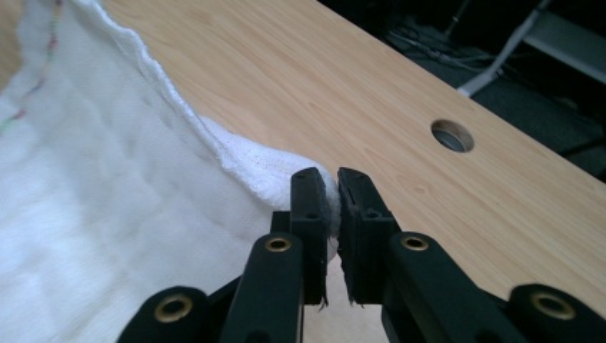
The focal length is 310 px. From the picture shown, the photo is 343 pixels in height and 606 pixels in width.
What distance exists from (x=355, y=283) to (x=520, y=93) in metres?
2.086

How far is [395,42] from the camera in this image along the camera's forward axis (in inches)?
72.44

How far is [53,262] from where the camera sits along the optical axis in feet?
0.614

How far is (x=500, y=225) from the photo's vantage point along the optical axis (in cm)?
27.3

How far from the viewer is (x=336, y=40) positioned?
1.354ft

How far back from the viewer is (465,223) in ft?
0.874

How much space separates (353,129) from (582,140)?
1841mm

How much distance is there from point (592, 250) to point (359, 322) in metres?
0.235

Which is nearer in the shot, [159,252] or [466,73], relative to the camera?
[159,252]

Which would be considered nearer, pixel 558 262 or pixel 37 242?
pixel 37 242

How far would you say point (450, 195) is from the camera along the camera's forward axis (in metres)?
0.283

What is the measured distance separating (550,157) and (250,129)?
33.3cm

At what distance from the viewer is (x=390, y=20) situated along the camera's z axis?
1617 millimetres

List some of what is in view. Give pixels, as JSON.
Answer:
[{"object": "bunched hem", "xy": [273, 167]}]

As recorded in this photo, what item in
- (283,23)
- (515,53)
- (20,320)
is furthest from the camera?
(515,53)

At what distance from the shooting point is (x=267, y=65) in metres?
0.351

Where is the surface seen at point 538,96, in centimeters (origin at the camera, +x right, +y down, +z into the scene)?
(132.9, -42.2, 173.9)

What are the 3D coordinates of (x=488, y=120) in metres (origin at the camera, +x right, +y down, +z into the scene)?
(0.220, -0.060, 0.367)
